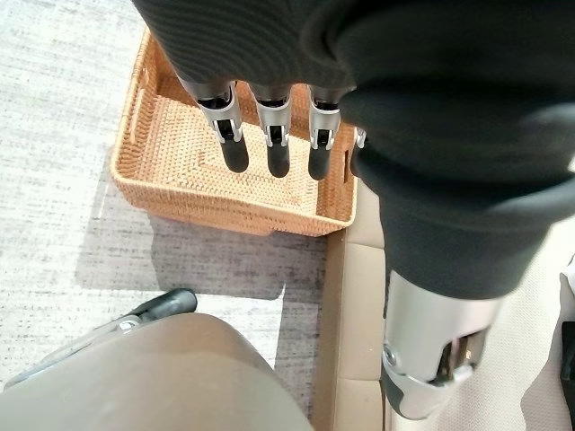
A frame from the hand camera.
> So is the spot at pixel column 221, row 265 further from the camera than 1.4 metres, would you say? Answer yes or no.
No
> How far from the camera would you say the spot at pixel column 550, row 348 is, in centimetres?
32.6 centimetres
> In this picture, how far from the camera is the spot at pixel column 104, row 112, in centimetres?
58.4 centimetres
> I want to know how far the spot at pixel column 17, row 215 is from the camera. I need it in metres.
0.499 metres
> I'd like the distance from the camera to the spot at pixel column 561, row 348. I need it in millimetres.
323 millimetres
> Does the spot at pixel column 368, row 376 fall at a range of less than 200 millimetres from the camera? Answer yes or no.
No
